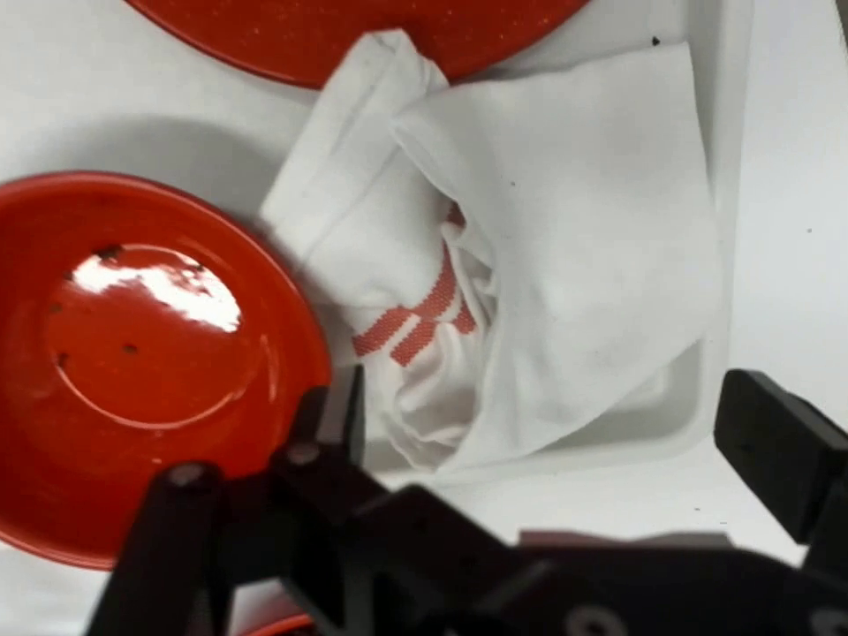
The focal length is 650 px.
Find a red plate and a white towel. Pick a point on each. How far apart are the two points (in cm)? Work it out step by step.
Red plate: pixel (284, 38), depth: about 24.5 cm
White towel: pixel (527, 294), depth: about 26.7 cm
Difference across the image: about 13.6 cm
Depth difference = 26.7 - 24.5 = 2.2 cm
Straight-line distance = sqrt(difference across the image^2 + depth difference^2) = sqrt(13.6^2 + 2.2^2) = 13.8 cm
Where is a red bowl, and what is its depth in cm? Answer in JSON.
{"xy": [100, 345], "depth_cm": 29.5}
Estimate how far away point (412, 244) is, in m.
0.26
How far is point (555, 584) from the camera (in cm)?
7.7
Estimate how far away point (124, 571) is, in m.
0.09
